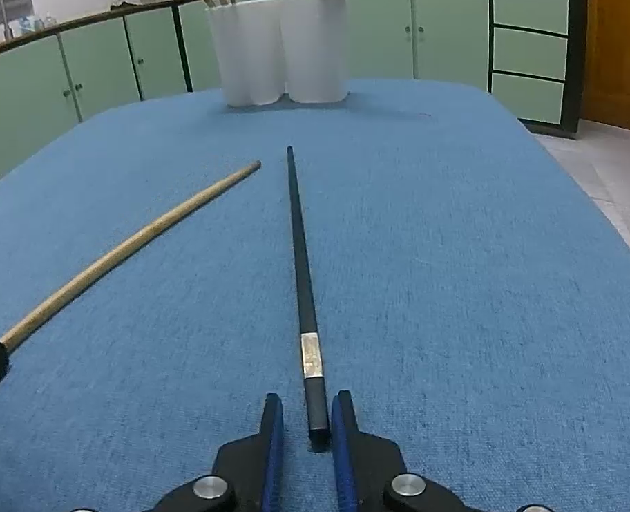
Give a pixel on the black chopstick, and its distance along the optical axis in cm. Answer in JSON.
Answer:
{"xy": [304, 296], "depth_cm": 16.8}

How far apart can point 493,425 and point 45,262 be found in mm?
250

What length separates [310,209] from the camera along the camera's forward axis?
0.24 metres

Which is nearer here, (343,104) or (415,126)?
(415,126)

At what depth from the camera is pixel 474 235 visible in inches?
8.05

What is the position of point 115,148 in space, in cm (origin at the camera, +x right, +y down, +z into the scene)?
(-20.7, -11.7, 40.0)

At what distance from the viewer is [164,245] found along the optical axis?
22.0 cm

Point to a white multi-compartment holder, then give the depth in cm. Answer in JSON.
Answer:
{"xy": [282, 48], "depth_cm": 42.5}

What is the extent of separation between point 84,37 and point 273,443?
2.04 meters

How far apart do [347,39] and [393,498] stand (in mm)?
448

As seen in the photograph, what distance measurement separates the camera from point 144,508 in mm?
100

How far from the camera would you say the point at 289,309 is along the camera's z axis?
0.553ft

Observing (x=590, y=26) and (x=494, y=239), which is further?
(x=590, y=26)

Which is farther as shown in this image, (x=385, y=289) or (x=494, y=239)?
(x=494, y=239)

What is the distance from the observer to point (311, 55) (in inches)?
16.47

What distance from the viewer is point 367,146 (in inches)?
12.46

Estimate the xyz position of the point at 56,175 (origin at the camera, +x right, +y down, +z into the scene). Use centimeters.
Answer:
(-25.6, -8.6, 36.3)

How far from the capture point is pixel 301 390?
13.5 centimetres

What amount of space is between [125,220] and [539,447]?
253 mm
